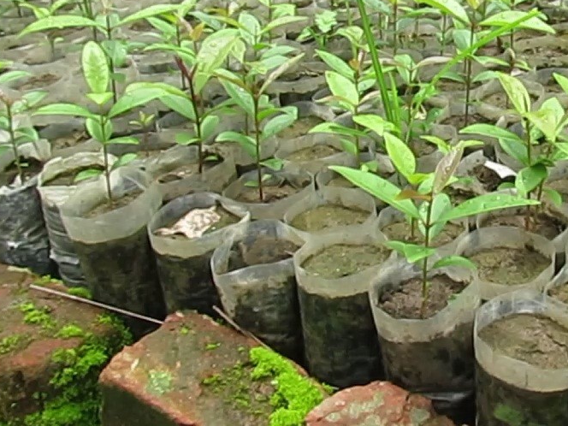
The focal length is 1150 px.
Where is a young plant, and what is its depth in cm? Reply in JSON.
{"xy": [428, 204], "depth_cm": 86.8}
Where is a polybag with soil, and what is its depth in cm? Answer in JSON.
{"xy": [340, 304], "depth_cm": 88.8}
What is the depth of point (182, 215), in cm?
98.2
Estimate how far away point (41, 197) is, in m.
1.003
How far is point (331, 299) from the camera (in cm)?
88.7
